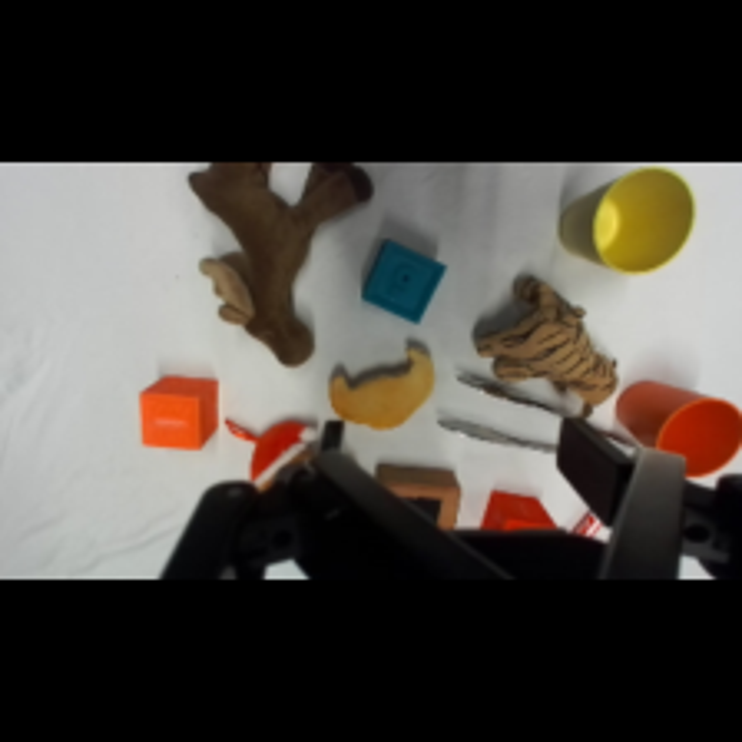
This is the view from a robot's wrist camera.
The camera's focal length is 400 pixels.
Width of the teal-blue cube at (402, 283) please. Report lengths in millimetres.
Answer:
~55 millimetres
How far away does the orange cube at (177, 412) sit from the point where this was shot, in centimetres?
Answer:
~37.7 centimetres
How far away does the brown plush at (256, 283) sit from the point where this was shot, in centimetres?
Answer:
~34.8 centimetres
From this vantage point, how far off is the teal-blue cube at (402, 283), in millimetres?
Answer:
~351 millimetres
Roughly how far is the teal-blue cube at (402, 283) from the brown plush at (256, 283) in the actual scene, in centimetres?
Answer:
~12.7 centimetres
